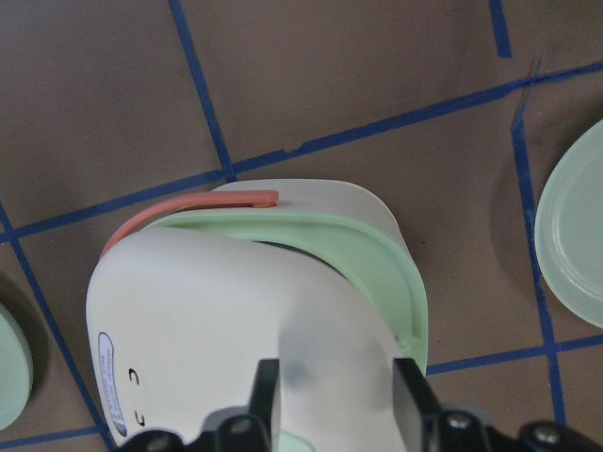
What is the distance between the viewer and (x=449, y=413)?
0.373 feet

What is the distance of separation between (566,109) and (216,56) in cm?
28.6

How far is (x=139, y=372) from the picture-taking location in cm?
21.5

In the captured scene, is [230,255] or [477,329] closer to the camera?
[230,255]

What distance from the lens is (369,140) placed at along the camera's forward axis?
0.37m

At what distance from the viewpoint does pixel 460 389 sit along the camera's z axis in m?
0.42

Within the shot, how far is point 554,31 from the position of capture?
12.93 inches

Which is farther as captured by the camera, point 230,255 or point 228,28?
point 228,28

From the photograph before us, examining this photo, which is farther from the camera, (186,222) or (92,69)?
(92,69)

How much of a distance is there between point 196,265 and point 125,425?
120 mm

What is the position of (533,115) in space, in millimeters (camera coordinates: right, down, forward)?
(181, -86, 347)

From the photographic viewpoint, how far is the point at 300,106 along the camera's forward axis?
367 mm

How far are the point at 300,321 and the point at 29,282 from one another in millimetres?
410

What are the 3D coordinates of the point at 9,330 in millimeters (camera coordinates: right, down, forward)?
(-312, 113, 455)

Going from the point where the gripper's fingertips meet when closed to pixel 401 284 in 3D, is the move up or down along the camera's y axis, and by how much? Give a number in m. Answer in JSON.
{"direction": "up", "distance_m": 0.027}

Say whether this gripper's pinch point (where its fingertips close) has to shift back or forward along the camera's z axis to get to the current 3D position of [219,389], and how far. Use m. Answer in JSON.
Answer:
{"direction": "forward", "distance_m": 0.024}

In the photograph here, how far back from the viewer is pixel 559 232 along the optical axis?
35.7 cm

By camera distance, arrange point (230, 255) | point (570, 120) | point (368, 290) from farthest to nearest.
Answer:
point (570, 120), point (368, 290), point (230, 255)

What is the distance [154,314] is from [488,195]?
11.39 inches

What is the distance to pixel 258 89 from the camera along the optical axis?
0.37 m

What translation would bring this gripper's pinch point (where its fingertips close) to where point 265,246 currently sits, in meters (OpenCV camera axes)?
(-0.029, -0.050, 0.034)

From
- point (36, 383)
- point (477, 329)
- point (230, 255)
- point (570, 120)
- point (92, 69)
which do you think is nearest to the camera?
point (230, 255)

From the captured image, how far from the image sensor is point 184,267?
19.1cm

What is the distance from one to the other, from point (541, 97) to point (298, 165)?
202 mm

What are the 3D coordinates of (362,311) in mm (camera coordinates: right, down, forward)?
(20, 33, 162)

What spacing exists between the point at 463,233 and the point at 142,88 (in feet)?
1.00

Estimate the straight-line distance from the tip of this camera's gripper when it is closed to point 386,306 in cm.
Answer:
7.9
